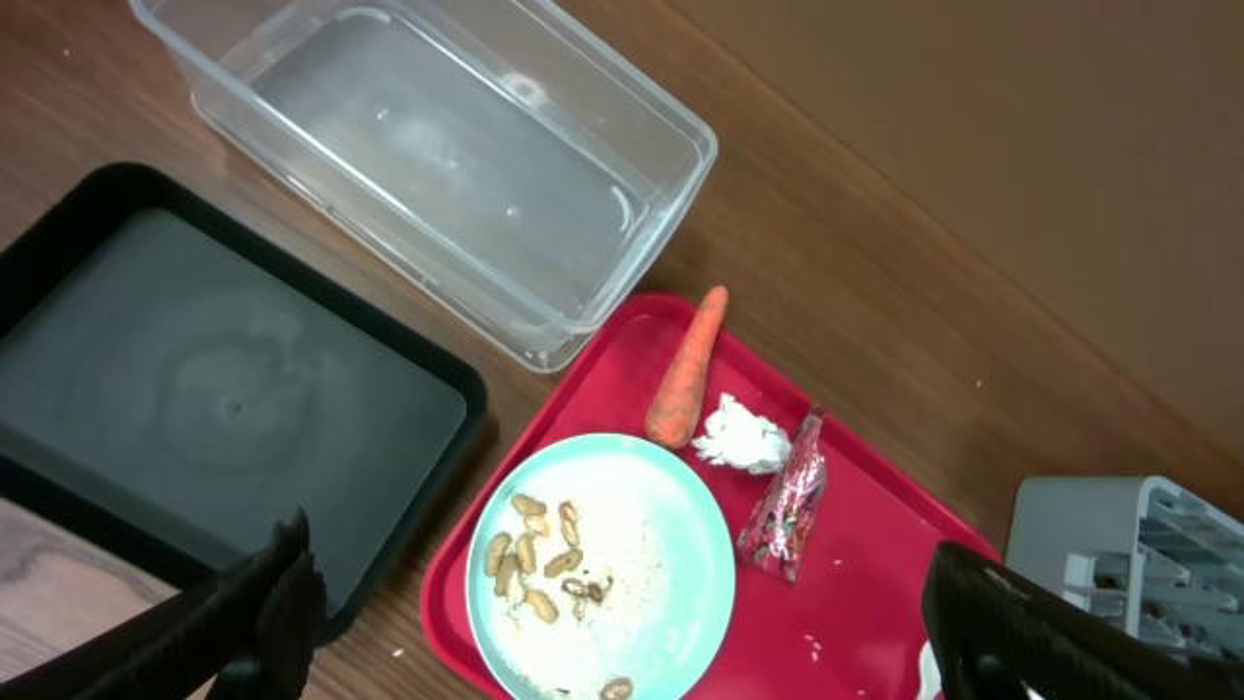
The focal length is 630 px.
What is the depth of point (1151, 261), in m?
0.56
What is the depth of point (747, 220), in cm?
55.9
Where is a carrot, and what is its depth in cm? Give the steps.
Pixel: (671, 420)
Endpoints: (661, 445), (724, 288)
Apparent size = sqrt((724 - 661)**2 + (445 - 288)**2) = 169 px
Real size ~ 13.2 cm
Depth = focal length * real size / apparent size = 630 * 13.2 / 169 = 49.2 cm
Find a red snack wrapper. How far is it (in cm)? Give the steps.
Pixel: (784, 514)
Endpoints: (763, 568), (815, 408)
Apparent size = sqrt((815 - 763)**2 + (568 - 408)**2) = 168 px
Real size ~ 13.0 cm
Depth = focal length * real size / apparent size = 630 * 13.0 / 168 = 48.8 cm
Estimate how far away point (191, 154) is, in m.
0.43
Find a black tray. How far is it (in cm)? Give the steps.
Pixel: (222, 397)
Endpoints: (110, 549), (291, 258)
Apparent size = sqrt((291 - 110)**2 + (549 - 258)**2) = 343 px
Real size ~ 19.6 cm
Depth = focal length * real size / apparent size = 630 * 19.6 / 343 = 36.0 cm
